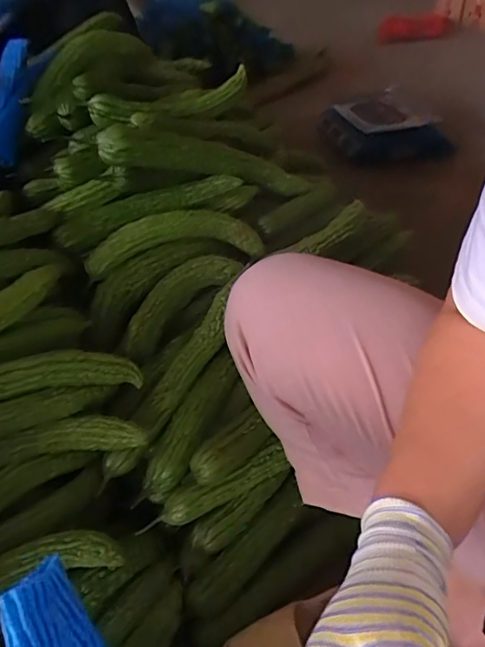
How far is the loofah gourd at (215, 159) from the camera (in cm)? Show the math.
Endpoints: (97, 143), (309, 183)
Physical size ≈ 30.4 cm
Size in pixels = sqrt((309 - 97)^2 + (183 - 143)^2) = 216 px
Focal length ≈ 500 px
Distance = focal length * physical size / size in pixels = 500 * 30.4 / 216 = 70.4 cm
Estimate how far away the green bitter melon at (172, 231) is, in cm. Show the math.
Endpoints: (84, 263), (259, 236)
Physical size ≈ 24.6 cm
Size in pixels = sqrt((259 - 84)^2 + (263 - 236)^2) = 177 px
Distance = focal length * physical size / size in pixels = 500 * 24.6 / 177 = 69.5 cm
